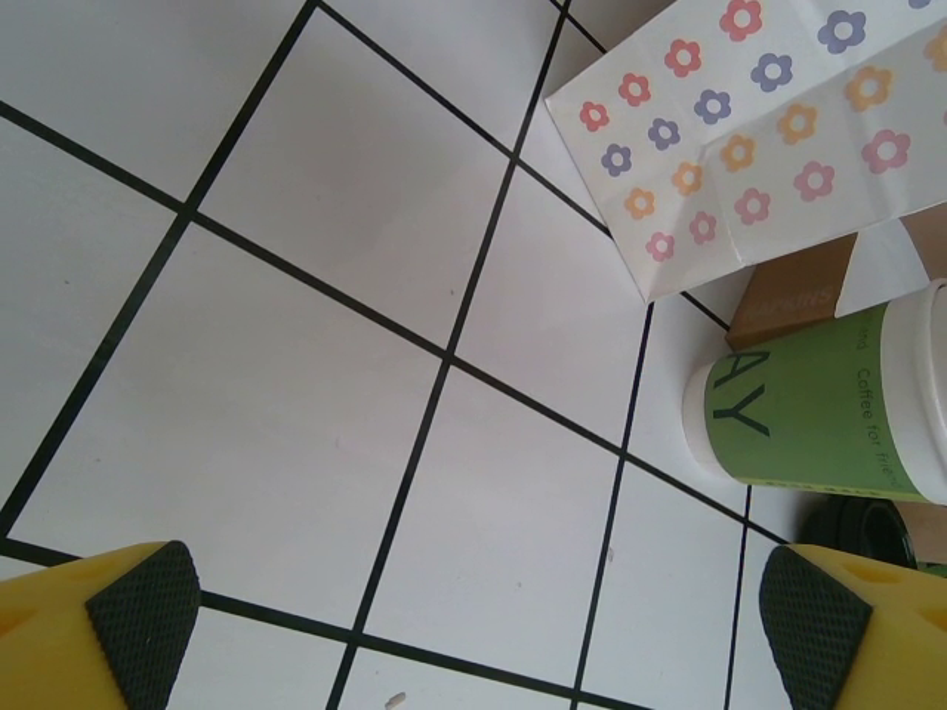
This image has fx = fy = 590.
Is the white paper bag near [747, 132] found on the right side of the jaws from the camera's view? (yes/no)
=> yes
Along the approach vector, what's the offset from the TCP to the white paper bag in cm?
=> 18.1
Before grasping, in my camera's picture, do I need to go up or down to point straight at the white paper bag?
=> up
